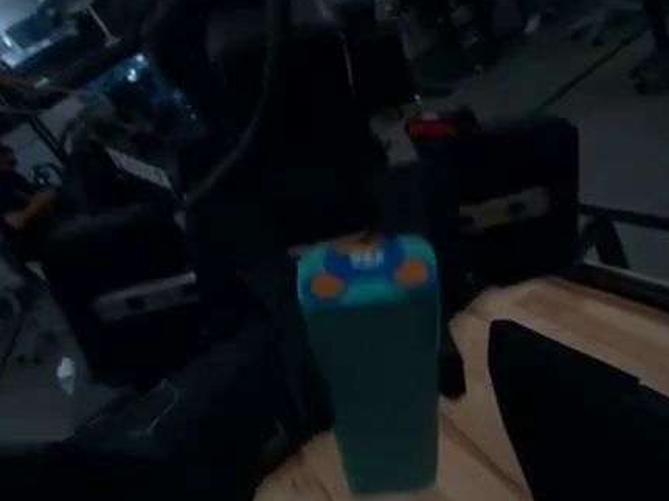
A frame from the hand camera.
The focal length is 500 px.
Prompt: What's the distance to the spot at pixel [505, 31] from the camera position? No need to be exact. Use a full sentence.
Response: The spot at pixel [505, 31] appears at a camera distance of 472 centimetres.

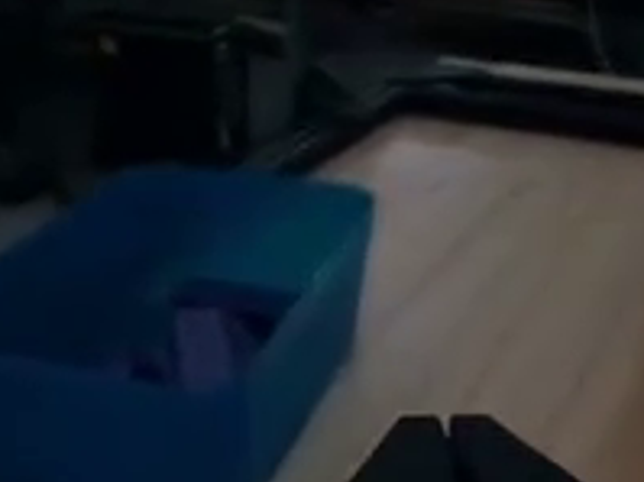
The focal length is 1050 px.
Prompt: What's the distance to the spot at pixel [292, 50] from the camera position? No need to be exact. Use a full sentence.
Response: The spot at pixel [292, 50] appears at a camera distance of 379 centimetres.

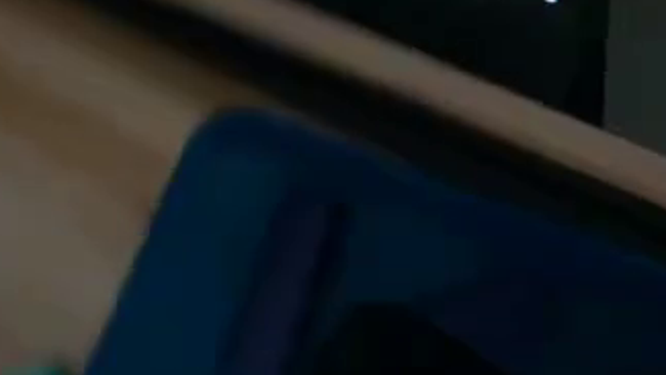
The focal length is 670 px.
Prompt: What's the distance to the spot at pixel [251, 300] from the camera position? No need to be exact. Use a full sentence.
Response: The spot at pixel [251, 300] appears at a camera distance of 25 centimetres.

